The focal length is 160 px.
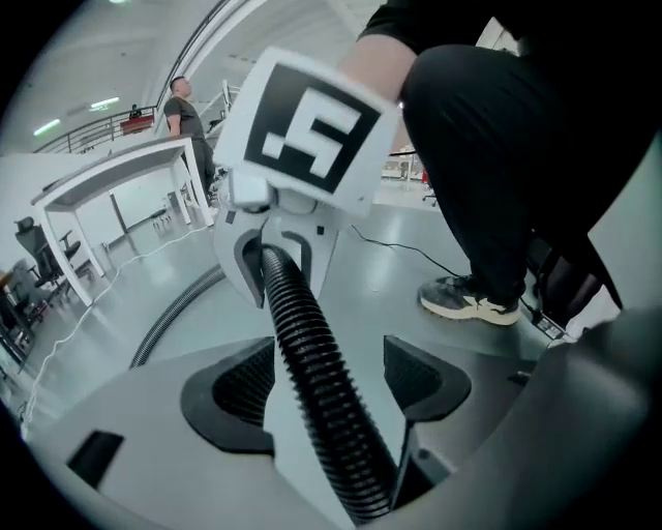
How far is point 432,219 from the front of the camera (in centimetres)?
88.2

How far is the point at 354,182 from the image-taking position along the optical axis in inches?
3.87

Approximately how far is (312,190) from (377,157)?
4.9 cm

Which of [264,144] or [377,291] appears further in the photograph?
[377,291]

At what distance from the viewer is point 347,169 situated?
0.09 meters

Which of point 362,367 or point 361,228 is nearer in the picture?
point 362,367

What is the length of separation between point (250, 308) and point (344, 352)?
0.28 meters

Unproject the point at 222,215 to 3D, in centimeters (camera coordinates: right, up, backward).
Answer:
(-9.7, 4.0, -11.8)

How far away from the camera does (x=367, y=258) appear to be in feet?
1.95

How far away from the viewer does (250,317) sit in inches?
14.94

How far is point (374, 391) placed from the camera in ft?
0.77

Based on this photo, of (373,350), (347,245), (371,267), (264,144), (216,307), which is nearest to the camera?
(264,144)

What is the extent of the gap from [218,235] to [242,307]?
0.36m

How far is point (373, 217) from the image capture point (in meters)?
0.95

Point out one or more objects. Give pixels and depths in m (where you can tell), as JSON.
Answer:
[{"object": "white table", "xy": [113, 175]}, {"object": "hose", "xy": [309, 362], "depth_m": 0.074}]

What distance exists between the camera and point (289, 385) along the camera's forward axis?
25.5 cm

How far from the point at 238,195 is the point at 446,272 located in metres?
0.61

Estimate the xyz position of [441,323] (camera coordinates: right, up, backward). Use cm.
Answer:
(27.5, -15.8, -33.0)
